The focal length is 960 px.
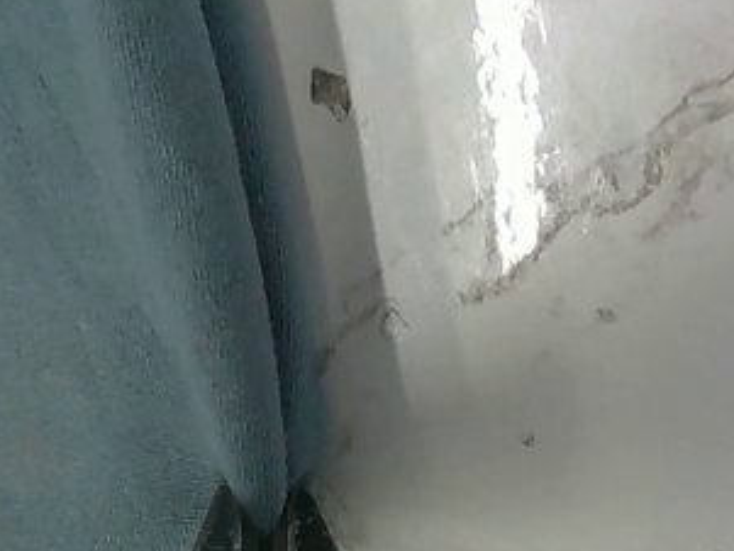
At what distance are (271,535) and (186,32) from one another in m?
0.064

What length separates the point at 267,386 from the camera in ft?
0.424

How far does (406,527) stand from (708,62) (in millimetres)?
76

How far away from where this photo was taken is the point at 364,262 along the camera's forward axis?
12.7 cm

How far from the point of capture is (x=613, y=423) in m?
0.117

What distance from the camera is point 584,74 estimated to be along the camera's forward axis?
0.345 ft

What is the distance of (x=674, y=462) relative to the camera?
0.115m

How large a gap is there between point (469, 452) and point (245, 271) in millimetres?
39

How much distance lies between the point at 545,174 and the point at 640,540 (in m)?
0.048

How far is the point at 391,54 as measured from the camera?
11.5 centimetres

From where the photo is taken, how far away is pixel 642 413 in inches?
4.52

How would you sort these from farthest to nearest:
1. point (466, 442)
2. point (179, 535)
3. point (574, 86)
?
point (179, 535) → point (466, 442) → point (574, 86)

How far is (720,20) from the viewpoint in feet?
0.319

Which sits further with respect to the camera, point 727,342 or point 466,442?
point 466,442

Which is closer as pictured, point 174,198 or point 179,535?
point 174,198

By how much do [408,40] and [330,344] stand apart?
0.142 ft

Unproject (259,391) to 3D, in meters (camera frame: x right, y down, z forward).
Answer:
(-0.015, 0.016, 0.128)

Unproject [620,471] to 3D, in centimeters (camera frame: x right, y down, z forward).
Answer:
(3.1, 2.4, 11.9)

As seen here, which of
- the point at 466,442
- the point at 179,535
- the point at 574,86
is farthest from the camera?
the point at 179,535

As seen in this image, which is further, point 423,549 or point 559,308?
point 423,549

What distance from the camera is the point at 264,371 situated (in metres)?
0.129

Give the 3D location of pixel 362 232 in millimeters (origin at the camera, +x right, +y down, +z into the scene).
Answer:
(-1, -5, 125)
